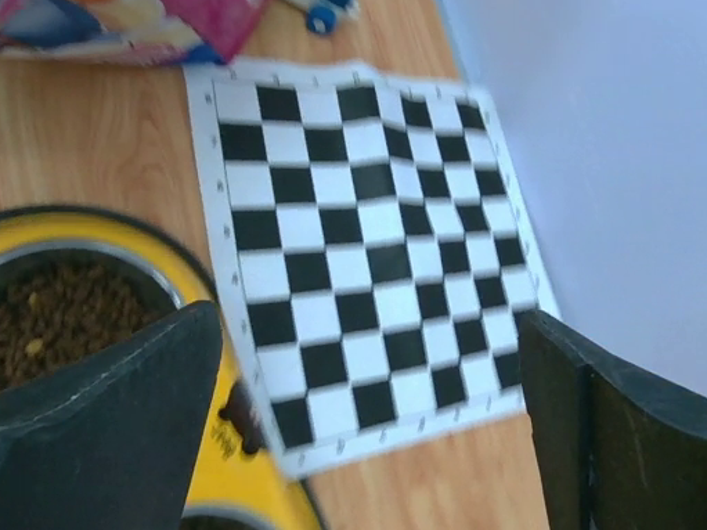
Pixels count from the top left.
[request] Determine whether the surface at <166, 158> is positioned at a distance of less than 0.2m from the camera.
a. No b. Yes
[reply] a
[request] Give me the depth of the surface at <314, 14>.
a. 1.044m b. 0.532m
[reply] b
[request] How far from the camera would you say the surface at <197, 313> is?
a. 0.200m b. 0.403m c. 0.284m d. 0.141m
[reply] d
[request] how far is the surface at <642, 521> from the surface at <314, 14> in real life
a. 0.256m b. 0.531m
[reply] b
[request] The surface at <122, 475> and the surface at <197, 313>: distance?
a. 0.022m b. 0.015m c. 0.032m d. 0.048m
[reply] d
